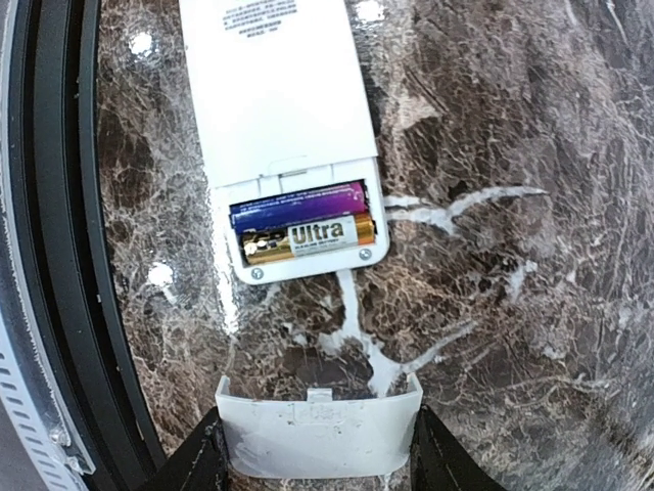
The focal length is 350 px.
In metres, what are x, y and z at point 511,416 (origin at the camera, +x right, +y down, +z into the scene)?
(0.097, 0.085, 0.142)

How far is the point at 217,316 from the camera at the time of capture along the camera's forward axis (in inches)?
5.25

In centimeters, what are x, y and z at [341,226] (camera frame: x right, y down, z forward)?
(0.8, -0.6, 10.9)

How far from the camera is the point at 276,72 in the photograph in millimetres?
98

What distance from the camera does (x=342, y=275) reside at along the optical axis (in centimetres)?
12.9

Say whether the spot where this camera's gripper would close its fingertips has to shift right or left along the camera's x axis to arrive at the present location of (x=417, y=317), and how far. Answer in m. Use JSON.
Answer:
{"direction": "right", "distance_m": 0.039}

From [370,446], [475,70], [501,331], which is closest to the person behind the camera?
[370,446]

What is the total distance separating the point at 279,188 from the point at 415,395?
0.237 feet

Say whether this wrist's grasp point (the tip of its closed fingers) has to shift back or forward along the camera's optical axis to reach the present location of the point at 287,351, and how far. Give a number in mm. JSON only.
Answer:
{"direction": "forward", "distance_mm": 42}

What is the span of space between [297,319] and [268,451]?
54mm

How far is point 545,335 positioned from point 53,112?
0.24 metres

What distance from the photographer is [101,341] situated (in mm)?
140

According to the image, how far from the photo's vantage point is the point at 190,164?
12.1 cm

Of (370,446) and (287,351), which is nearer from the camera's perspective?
(370,446)

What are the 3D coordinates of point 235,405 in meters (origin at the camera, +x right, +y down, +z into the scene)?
(-0.022, 0.042, 0.084)

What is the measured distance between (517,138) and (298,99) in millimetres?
85

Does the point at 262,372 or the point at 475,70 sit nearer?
the point at 475,70

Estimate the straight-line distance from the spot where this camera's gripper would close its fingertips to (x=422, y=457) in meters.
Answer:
0.03

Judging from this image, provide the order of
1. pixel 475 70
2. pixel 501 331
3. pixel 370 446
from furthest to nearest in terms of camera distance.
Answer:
pixel 501 331 > pixel 475 70 > pixel 370 446

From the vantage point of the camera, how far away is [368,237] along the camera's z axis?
0.11 m

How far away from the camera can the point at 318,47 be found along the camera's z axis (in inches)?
3.78

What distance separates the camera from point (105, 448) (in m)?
0.15

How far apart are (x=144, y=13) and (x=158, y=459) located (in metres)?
0.21

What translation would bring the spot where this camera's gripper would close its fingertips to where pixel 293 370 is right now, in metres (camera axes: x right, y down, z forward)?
(-0.010, -0.001, 0.044)

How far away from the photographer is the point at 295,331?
0.13 metres

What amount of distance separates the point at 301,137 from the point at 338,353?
3.29 inches

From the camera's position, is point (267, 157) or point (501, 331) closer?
point (267, 157)
